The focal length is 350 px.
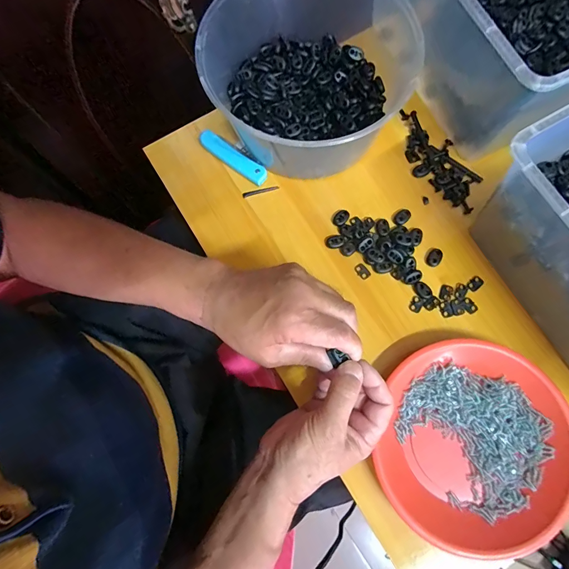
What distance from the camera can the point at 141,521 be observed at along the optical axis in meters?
0.291

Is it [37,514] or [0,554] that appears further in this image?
[37,514]

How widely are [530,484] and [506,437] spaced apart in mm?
47

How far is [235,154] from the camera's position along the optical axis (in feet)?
1.433

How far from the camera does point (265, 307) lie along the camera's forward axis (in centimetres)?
26.6

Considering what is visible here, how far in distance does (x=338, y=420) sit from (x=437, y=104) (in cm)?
41.5

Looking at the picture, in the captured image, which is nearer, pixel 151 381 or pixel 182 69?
pixel 151 381

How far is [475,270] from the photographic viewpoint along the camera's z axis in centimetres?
39.6

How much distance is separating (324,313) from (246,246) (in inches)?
7.21

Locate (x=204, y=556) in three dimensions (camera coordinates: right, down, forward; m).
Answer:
(-0.067, 0.230, 0.286)

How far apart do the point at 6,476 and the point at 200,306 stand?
16.0 centimetres

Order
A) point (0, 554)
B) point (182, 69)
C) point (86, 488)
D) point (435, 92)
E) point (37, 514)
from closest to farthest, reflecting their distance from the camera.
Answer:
point (0, 554) → point (37, 514) → point (86, 488) → point (435, 92) → point (182, 69)

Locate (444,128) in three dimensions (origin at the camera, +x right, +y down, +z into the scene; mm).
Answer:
(204, -197, 450)

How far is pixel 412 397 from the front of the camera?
35.2cm

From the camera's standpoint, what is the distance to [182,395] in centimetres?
42.0

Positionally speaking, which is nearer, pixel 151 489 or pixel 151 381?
pixel 151 489

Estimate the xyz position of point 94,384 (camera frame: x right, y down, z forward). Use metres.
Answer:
(-0.180, 0.096, 0.332)

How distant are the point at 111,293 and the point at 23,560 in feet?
0.653

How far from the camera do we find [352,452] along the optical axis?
27.7 centimetres

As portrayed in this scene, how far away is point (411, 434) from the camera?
0.348 metres

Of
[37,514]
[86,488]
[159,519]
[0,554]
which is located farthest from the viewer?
[159,519]

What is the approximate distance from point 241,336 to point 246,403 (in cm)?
23.5

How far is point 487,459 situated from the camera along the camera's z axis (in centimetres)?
33.3
